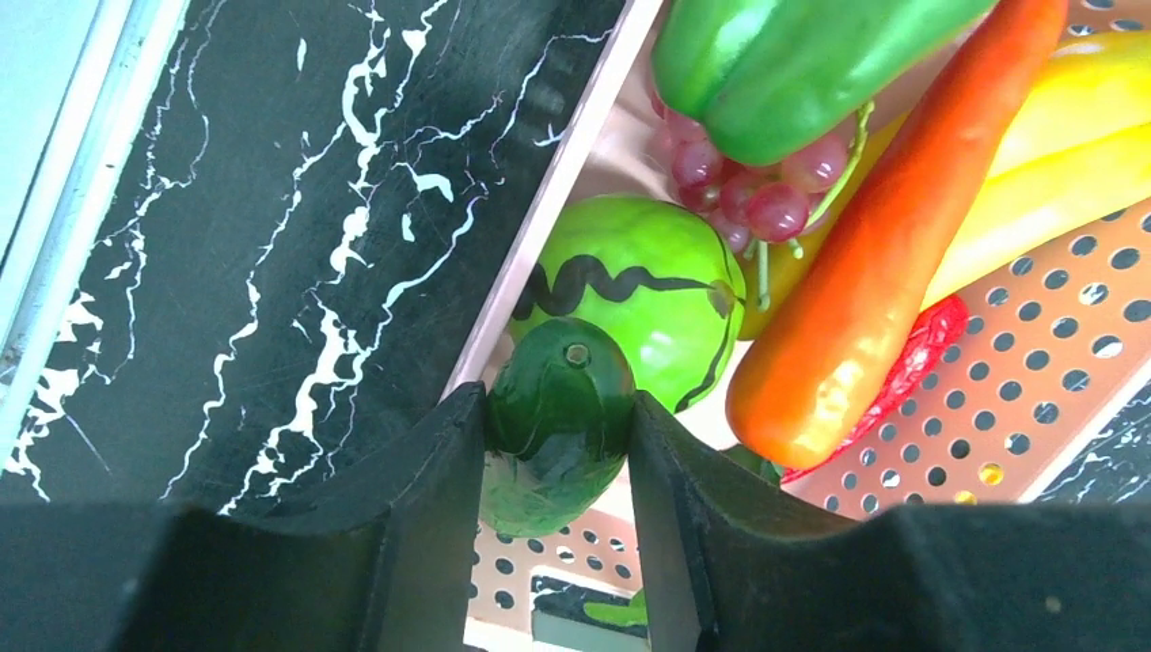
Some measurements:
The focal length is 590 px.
From the dark green cucumber at pixel (561, 397) to the small watermelon at pixel (637, 272) it is 58 mm.
The dark green cucumber at pixel (561, 397) has a width of 28 mm.
The scene depth at the green pepper at pixel (768, 67) is 130 mm.
